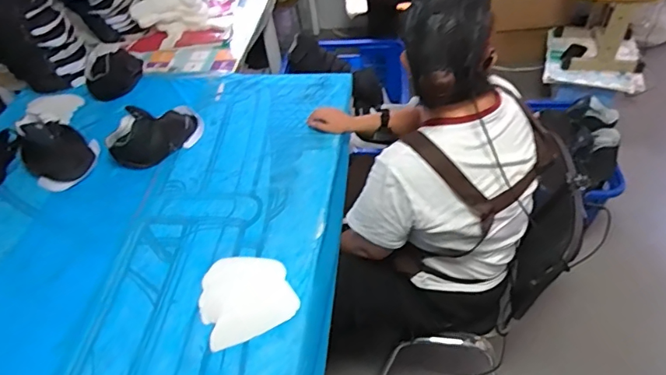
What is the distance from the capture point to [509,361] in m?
1.691

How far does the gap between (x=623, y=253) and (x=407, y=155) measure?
5.024 ft

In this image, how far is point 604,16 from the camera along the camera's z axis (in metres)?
2.358

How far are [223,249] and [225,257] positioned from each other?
3.0 cm

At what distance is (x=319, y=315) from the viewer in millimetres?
1033

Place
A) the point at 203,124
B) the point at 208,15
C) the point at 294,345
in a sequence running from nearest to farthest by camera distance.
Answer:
the point at 294,345, the point at 203,124, the point at 208,15

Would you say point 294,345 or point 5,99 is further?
point 5,99

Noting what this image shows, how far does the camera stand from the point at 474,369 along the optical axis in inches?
60.78

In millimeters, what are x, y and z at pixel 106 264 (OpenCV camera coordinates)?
(-553, 189, 1193)

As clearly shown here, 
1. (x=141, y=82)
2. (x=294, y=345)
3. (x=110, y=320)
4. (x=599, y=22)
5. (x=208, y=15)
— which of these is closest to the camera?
(x=294, y=345)

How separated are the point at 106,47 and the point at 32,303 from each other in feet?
3.596

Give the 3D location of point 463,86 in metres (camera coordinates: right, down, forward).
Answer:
(0.253, -0.195, 0.948)

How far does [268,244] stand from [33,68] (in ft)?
3.555

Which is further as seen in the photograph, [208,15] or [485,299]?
[208,15]

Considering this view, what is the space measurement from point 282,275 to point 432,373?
78.2 cm

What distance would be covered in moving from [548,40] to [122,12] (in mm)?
2053

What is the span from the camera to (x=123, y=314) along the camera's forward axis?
3.592 feet

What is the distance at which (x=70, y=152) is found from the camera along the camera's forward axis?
1400 mm

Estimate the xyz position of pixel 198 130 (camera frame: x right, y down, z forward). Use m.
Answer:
(-0.405, -0.172, 1.468)

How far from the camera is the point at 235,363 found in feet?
3.224

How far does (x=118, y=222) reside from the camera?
4.197 feet

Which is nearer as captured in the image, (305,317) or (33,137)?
(305,317)

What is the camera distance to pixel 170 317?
1.071 m
